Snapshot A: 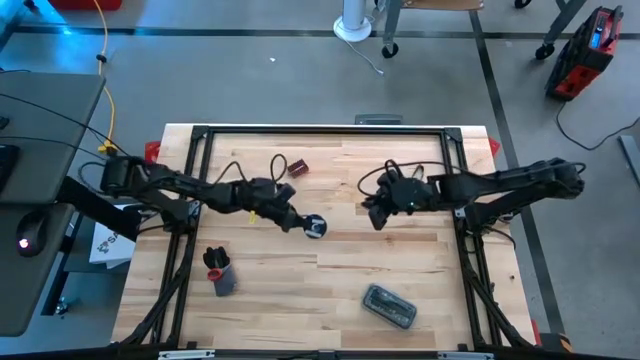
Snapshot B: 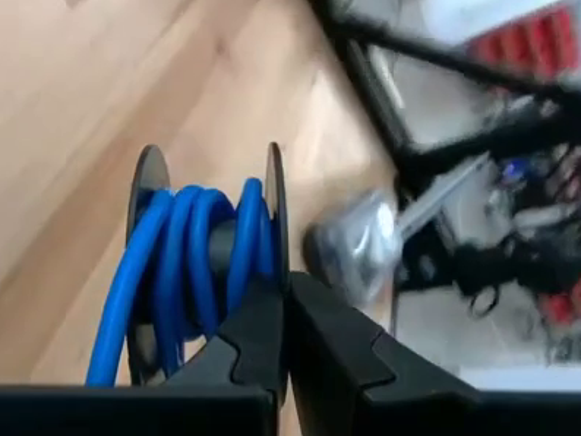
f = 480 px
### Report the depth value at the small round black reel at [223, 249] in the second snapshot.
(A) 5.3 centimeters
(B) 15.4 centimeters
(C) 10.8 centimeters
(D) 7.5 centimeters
(C) 10.8 centimeters

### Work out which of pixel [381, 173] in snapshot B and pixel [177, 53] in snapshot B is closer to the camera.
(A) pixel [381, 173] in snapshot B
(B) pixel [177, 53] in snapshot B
(B) pixel [177, 53] in snapshot B

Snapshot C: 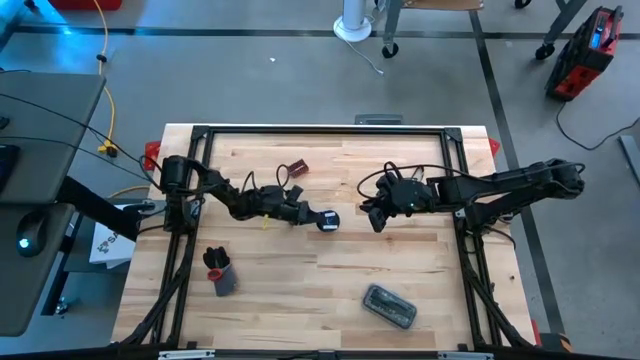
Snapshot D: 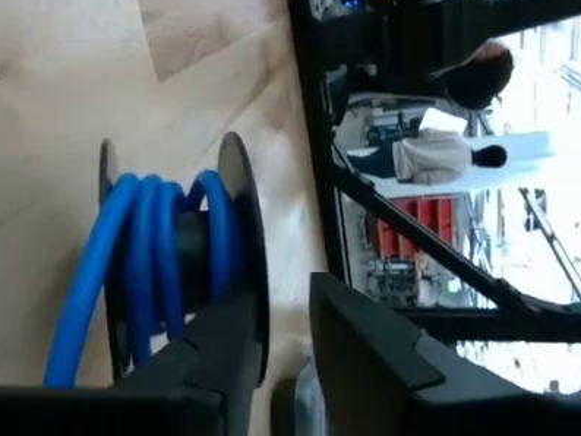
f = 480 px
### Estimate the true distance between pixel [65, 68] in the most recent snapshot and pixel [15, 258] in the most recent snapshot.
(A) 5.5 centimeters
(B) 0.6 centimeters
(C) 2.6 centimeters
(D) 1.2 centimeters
(A) 5.5 centimeters

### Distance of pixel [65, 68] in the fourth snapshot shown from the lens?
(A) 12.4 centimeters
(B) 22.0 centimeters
(A) 12.4 centimeters

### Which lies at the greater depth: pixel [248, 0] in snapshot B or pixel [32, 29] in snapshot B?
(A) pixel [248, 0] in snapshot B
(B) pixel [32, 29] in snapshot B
(A) pixel [248, 0] in snapshot B

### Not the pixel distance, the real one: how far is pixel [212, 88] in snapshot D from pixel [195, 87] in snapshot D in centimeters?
1.9 centimeters.

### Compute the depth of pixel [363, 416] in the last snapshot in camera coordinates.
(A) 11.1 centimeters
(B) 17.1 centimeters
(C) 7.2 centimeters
(C) 7.2 centimeters

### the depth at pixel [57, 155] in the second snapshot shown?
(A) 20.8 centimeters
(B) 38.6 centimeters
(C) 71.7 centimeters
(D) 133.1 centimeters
(A) 20.8 centimeters

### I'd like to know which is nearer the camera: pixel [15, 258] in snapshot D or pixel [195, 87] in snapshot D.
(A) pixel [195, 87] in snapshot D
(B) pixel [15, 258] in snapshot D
(B) pixel [15, 258] in snapshot D

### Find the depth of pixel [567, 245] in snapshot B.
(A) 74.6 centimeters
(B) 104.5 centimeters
(A) 74.6 centimeters

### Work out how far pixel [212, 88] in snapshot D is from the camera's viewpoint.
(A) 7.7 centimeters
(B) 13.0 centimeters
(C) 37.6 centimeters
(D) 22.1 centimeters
(D) 22.1 centimeters

